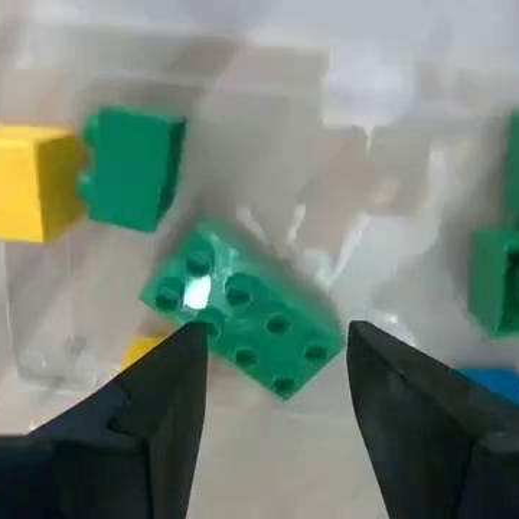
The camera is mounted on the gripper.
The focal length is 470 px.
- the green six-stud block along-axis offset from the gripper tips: 3 cm.
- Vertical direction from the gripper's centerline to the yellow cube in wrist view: Up.
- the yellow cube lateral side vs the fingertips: Left.
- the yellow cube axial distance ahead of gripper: 3 cm.
